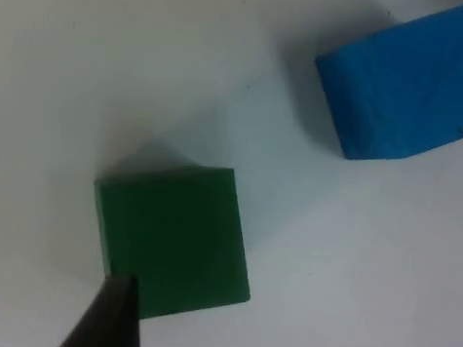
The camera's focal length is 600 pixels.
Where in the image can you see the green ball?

No green ball visible.

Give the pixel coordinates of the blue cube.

(395, 85)

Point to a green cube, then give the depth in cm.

(172, 236), 21.5 cm

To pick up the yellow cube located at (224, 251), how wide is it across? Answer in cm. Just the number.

No yellow cube visible.

